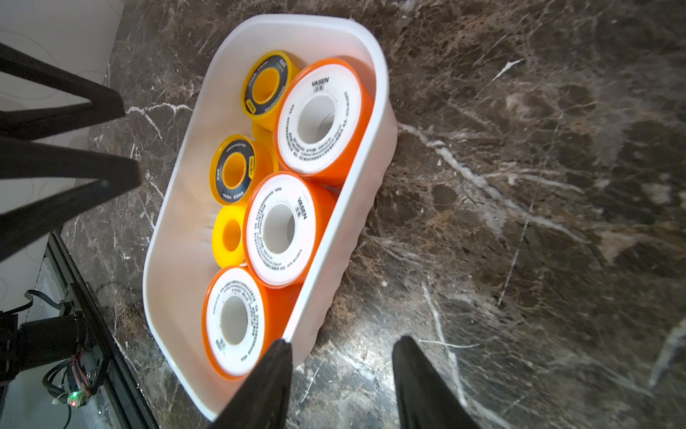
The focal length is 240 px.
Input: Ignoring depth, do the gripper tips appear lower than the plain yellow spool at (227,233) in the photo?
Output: Yes
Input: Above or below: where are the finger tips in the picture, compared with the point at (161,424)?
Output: Above
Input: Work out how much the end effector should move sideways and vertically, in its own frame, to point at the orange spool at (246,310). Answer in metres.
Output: Left by 0.070 m and down by 0.050 m
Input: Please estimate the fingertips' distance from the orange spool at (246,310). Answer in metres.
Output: Around 0.107 m
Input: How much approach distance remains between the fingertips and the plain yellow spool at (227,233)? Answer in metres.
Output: Around 0.133 m
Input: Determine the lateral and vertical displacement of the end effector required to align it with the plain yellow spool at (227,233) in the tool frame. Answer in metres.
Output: Left by 0.110 m and down by 0.030 m
